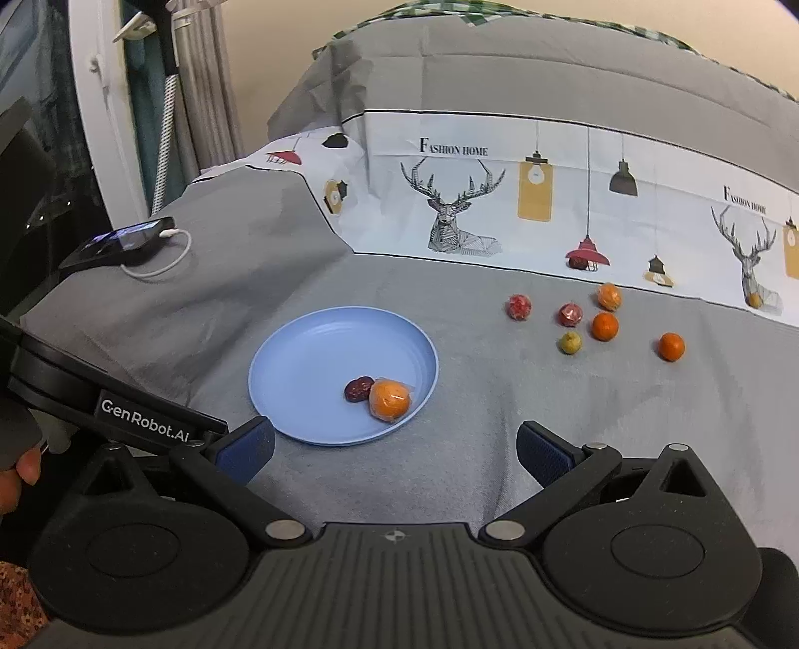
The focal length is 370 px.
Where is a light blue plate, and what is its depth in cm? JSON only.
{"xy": [303, 366], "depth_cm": 40.9}
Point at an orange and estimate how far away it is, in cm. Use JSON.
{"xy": [605, 325], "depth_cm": 42.2}
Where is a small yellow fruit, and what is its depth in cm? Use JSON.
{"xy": [570, 343], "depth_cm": 40.9}
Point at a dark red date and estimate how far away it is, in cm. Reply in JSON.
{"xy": [356, 391], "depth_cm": 36.5}
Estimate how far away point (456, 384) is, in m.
0.390
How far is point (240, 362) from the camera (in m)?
0.410
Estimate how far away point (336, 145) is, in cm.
65.9
